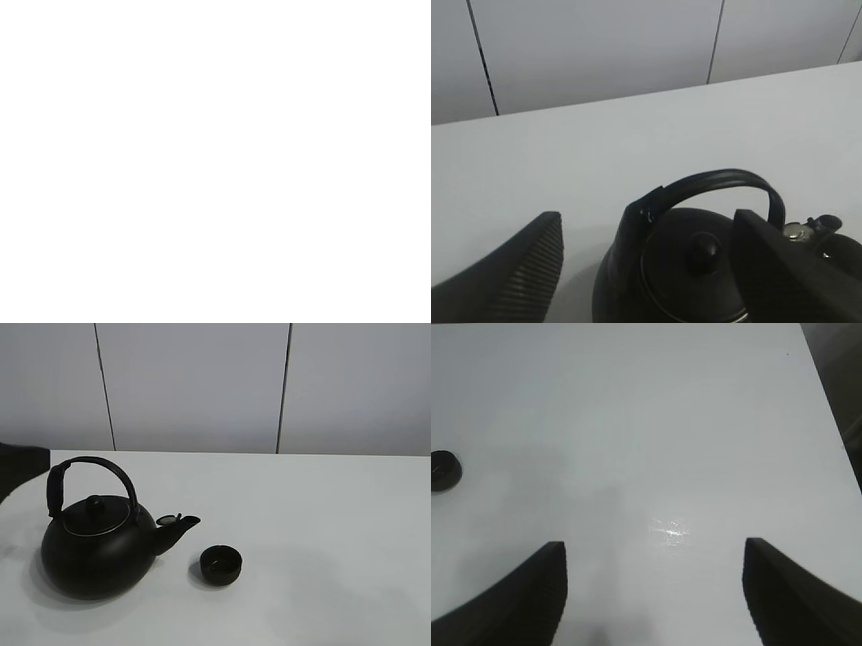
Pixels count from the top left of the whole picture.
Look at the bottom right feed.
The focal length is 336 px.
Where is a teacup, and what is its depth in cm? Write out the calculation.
Position in the image: (443, 470)
Opposite edges: (446, 451), (446, 490)
Size in the image = 490 - 451 = 39 px
True size ≈ 4.5 cm
Distance = focal length · true size / size in the image = 336 · 4.5 / 39 = 38.8 cm
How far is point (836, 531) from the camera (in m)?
0.38
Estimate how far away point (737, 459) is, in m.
0.43
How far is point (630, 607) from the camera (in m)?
0.33
